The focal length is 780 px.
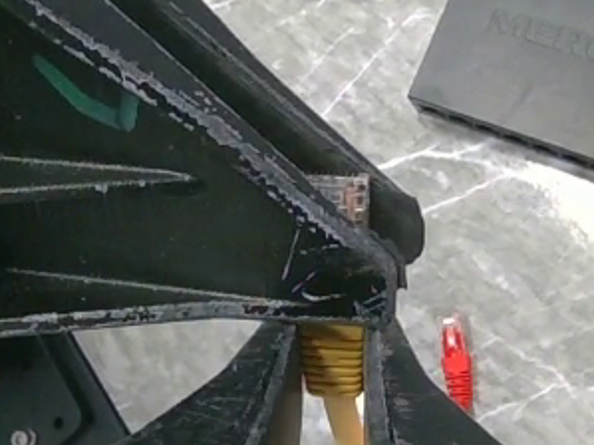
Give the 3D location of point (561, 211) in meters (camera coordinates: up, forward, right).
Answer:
(0.005, 0.367, 0.127)

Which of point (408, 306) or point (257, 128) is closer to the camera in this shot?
point (257, 128)

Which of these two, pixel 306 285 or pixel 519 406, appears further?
pixel 519 406

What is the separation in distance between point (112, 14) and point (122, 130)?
17mm

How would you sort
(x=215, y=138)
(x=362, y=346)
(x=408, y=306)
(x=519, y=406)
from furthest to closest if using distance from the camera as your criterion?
(x=408, y=306) → (x=519, y=406) → (x=362, y=346) → (x=215, y=138)

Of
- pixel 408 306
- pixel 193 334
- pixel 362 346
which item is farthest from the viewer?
pixel 193 334

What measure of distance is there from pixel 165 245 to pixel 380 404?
0.048 meters

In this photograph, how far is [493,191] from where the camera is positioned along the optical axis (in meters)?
0.381

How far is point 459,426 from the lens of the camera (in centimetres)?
8.7

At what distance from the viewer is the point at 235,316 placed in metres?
0.129

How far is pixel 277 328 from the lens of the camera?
0.132 metres

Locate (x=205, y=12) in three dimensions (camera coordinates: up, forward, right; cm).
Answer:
(3.4, 12.8, -1.5)

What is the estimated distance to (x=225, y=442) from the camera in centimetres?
8.5

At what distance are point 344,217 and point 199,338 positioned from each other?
318 millimetres

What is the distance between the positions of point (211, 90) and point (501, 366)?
0.921 ft

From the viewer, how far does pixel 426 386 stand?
0.100 meters

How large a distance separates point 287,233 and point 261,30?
343 millimetres

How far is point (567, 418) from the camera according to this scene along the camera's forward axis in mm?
351

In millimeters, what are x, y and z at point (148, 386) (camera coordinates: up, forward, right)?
(-89, 433, -80)

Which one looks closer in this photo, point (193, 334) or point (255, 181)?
point (255, 181)

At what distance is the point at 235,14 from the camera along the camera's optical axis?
45.2cm

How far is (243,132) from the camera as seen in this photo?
0.116 m
